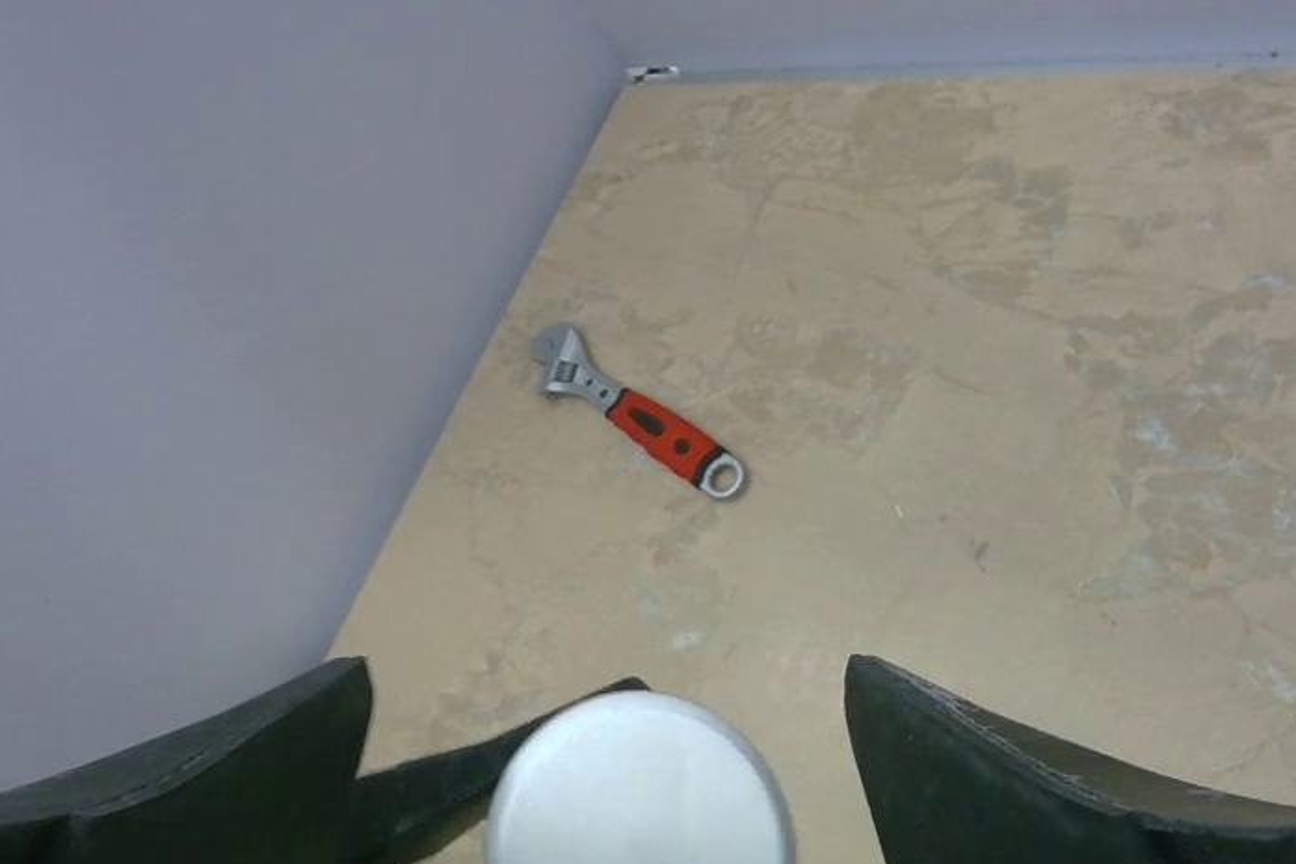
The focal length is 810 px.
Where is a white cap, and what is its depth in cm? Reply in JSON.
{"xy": [638, 799], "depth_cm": 11.0}
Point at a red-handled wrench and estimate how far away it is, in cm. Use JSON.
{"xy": [670, 437], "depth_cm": 58.9}
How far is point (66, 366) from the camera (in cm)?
54.0
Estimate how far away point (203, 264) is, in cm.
58.5
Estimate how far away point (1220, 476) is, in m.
0.408
